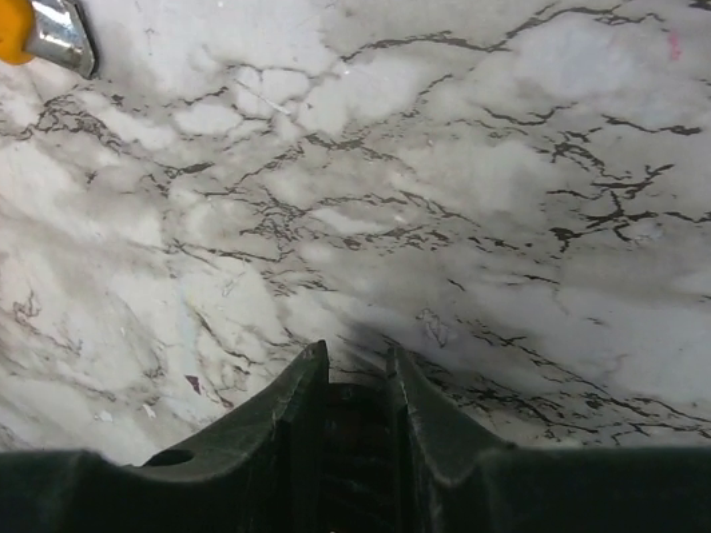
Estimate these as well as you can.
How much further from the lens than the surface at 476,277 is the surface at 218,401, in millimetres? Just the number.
80

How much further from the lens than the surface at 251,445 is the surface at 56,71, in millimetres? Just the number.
90

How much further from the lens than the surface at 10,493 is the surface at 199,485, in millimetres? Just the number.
22

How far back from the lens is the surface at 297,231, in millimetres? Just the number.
149

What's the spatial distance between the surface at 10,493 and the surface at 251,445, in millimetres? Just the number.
49

